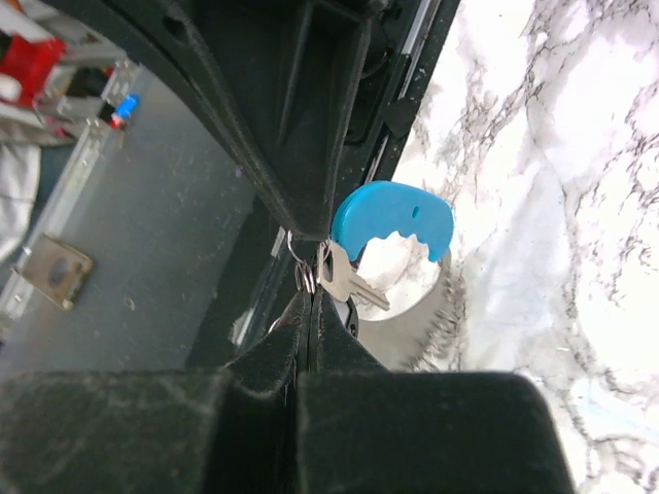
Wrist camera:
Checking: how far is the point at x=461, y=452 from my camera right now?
Maybe 3.0 centimeters.

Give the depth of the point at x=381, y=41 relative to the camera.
The camera is 40.9 centimeters from the point at x=381, y=41.

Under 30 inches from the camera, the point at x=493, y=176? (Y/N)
Y

